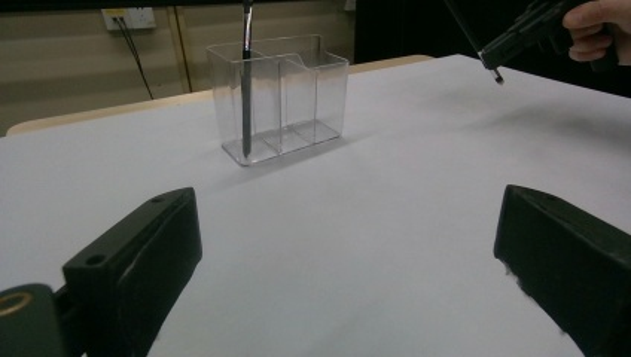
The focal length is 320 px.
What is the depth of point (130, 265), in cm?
6.0
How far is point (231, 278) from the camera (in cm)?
20.6
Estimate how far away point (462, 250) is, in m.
0.233
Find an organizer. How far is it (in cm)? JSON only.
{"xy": [295, 76], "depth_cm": 29.3}
